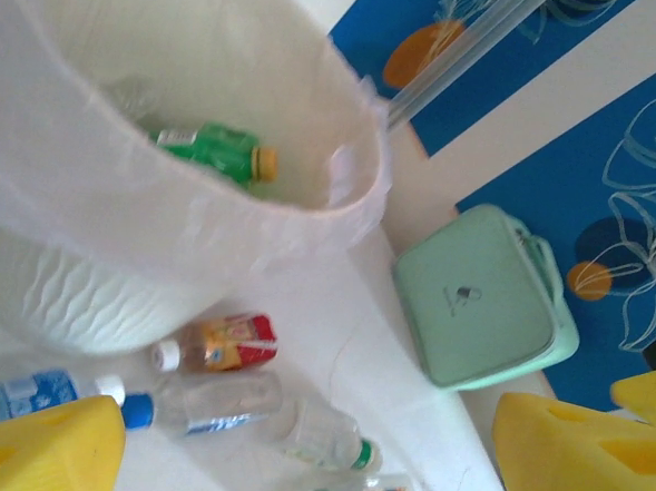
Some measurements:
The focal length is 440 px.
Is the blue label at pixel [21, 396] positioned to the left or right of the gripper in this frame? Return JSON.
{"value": "left"}

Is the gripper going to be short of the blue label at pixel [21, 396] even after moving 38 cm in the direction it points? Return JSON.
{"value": false}

